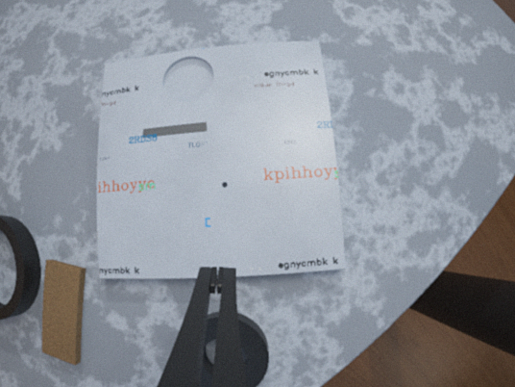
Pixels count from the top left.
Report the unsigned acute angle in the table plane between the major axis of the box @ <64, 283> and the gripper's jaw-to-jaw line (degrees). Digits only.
83
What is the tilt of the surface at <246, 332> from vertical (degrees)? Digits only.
90
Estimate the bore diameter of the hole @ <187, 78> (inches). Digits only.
1.6
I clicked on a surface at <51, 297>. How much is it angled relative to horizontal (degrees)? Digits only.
0
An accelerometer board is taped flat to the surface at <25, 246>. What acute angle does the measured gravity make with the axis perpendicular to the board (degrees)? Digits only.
89
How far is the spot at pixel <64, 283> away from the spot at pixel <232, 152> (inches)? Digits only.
6.7
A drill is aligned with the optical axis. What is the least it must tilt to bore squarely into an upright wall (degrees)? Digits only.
82
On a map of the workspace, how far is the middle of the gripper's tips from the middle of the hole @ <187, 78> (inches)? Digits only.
5.6
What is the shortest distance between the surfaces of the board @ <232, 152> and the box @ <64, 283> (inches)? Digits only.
0.7
